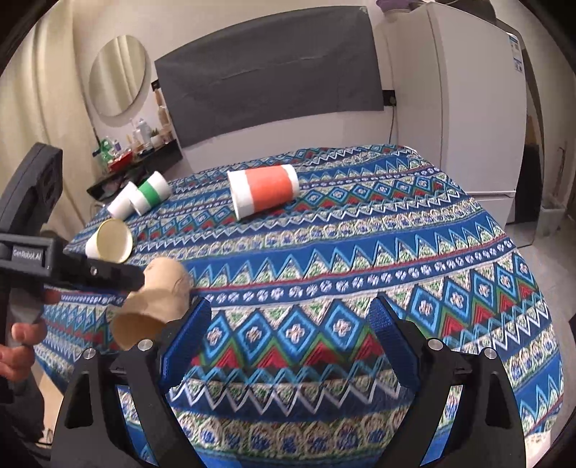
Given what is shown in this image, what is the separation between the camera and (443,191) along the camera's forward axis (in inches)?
10.66

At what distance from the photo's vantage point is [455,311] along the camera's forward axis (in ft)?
0.466

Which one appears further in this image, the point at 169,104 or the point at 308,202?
the point at 169,104

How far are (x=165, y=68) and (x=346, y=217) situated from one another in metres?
1.331

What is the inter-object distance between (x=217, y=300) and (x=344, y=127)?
1.098 m

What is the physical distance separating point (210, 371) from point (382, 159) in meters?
0.426

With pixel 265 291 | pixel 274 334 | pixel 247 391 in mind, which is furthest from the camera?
pixel 265 291

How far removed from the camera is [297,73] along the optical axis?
33.81 inches

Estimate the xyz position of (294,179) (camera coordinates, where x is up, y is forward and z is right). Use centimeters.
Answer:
(8.3, 30.0, 1.0)

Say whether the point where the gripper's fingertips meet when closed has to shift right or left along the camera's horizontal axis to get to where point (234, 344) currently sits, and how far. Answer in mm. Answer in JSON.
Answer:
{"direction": "left", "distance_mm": 45}

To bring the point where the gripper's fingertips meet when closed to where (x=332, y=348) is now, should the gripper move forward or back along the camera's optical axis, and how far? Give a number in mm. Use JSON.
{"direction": "forward", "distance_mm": 20}

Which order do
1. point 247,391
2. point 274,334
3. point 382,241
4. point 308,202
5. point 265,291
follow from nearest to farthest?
1. point 247,391
2. point 274,334
3. point 265,291
4. point 382,241
5. point 308,202

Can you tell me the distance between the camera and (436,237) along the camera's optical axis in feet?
0.700

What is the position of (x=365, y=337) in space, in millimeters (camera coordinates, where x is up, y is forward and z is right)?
(-74, 150, 59)

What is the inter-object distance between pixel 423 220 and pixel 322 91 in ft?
3.205

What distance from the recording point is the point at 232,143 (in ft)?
3.670

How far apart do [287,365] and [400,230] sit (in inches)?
7.48

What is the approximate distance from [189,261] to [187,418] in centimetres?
19.3

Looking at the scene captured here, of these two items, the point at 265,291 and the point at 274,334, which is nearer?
the point at 274,334

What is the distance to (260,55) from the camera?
31.73 inches

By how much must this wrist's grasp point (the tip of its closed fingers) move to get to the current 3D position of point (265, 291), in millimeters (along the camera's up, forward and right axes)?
(-12, 78, -22)

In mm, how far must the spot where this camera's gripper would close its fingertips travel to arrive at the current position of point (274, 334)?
59

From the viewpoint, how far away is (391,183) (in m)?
0.321

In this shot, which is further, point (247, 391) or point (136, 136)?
point (136, 136)

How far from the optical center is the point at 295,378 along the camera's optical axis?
0.136m

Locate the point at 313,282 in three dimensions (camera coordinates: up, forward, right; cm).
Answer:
(-4.0, 20.4, 2.4)

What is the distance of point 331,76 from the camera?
855mm
